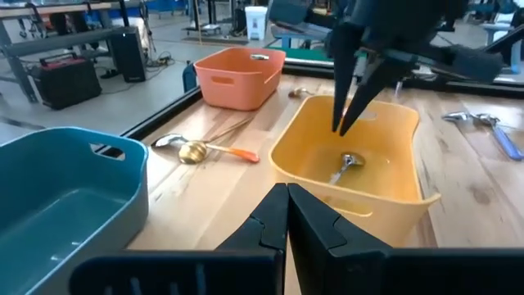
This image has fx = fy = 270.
> State whether the gold spoon at pixel x=191, y=152 appears left or right of the gripper.
left
> How far does the hand need to go straight ahead to be even with the gold spoon at pixel x=191, y=152? Give it in centimeters. Number only.
25.4
